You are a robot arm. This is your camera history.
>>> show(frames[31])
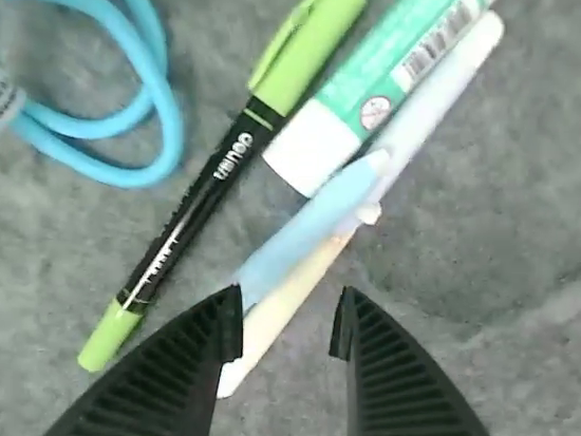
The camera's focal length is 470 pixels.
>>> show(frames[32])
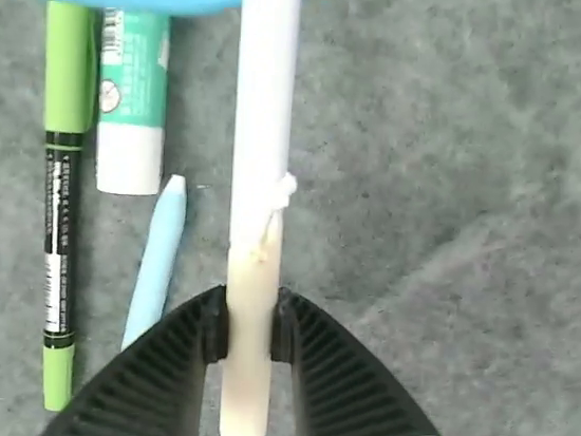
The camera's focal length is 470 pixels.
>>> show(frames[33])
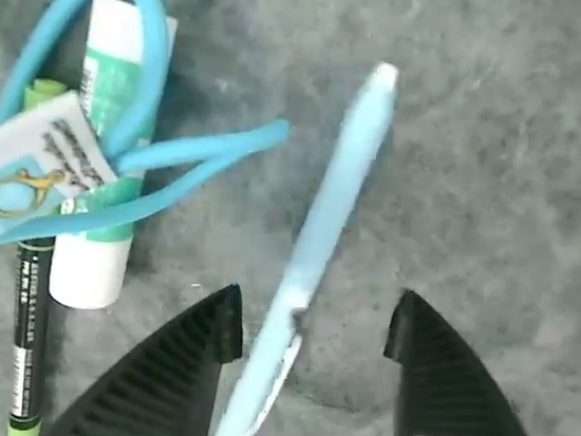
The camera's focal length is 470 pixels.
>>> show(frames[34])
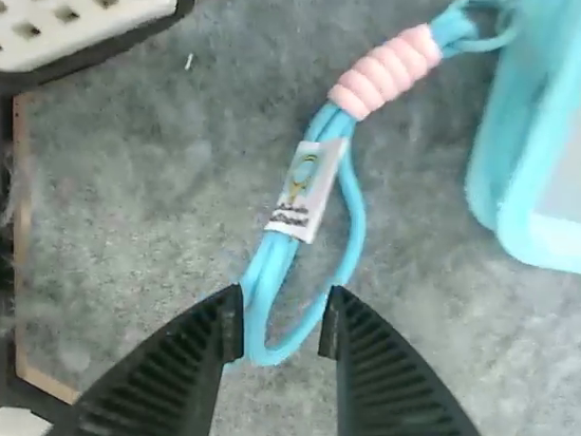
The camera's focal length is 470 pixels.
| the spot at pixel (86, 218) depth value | 16 cm |
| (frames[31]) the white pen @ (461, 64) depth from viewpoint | 14 cm |
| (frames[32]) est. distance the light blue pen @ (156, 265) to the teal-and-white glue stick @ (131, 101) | 6 cm |
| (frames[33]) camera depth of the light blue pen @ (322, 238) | 14 cm |
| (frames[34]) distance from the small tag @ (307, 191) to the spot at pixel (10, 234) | 10 cm |
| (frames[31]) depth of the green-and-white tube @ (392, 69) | 13 cm |
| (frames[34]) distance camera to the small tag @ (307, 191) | 15 cm |
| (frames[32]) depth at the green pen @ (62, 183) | 16 cm |
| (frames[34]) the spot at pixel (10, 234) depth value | 15 cm |
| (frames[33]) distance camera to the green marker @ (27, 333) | 15 cm |
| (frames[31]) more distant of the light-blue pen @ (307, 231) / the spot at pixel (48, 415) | the spot at pixel (48, 415) |
